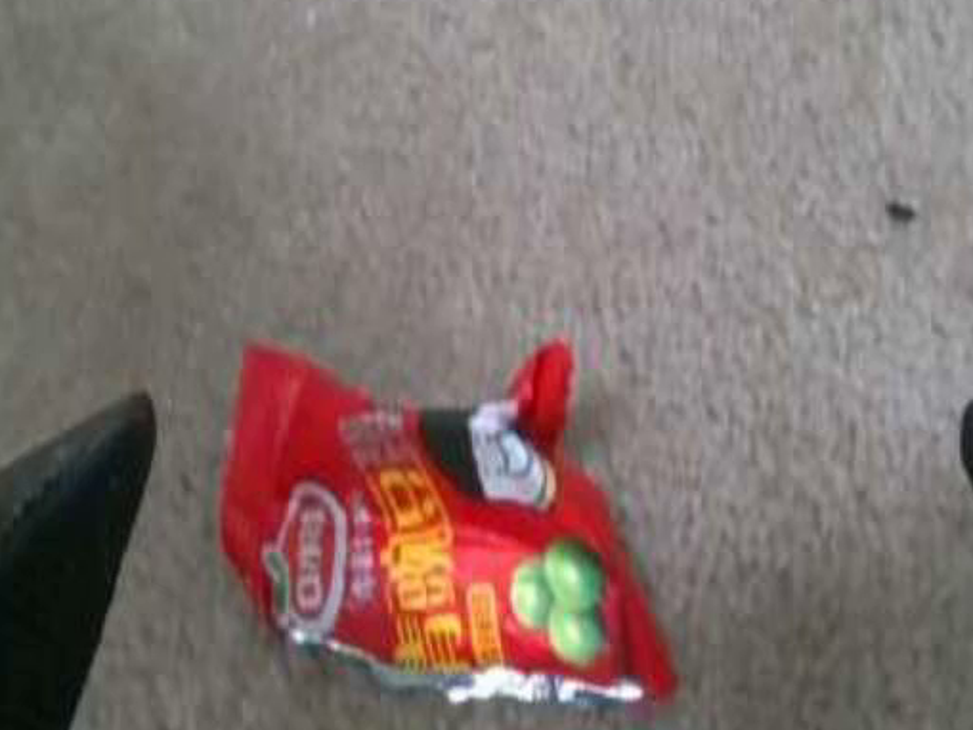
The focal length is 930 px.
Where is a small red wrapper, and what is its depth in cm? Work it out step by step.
Location: (436, 558)
Endpoints: (220, 527), (616, 522)
Apparent size = √((616 - 220)² + (527 - 522)²) = 396 px
Physical size ≈ 6.8 cm
Depth = focal length × physical size / apparent size = 930 × 6.8 / 396 = 16.0 cm
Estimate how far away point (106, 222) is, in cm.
19.1
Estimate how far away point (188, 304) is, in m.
0.184
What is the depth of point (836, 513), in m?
0.165
